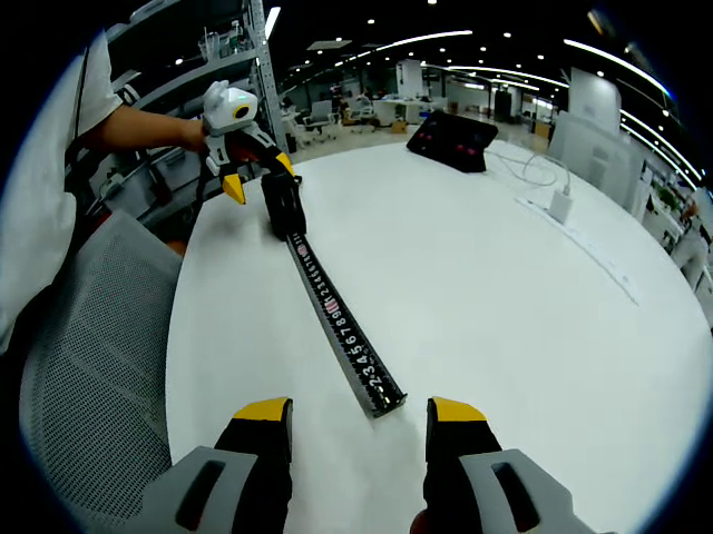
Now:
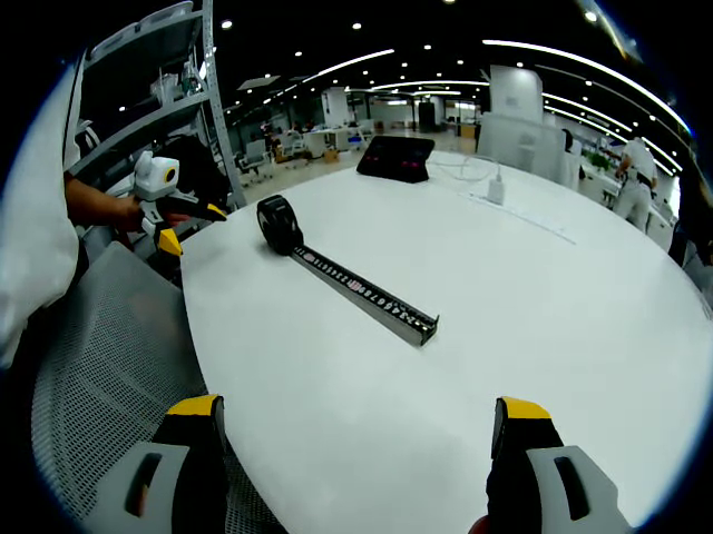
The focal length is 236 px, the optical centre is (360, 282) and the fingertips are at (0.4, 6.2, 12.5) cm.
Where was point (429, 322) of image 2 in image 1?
[395, 393]
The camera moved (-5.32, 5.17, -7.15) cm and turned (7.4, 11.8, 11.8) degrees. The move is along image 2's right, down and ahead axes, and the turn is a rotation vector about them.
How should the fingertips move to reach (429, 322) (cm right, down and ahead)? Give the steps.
Same point in image 1: (395, 393)
Lens distortion: small
Corrected for the turn = (395, 393) rotated by (-7.4, -11.8, -11.8) degrees = (373, 425)
Shift in y = 425 − 322 = 103 px
Pixels from centre = 425 − 282 = 143 px
Depth = (focal length × move down − pixels from centre × move ahead) / shift = (236 × 5.17 − 143 × (-7.15)) / 103 = (1220.12 − (-1022.45)) / 103 = 2242.57 / 103 = 21.8 cm
Right of the camera ≈ 6.6 cm
Down from the camera ≈ 3.9 cm
Offset = (right, down, depth) − fingertips = (6.6, 3.9, 21.8) − (0.4, 6.2, 12.5) = (6.2, -2.3, 9.3) cm
Is that point where the fingertips would close? no
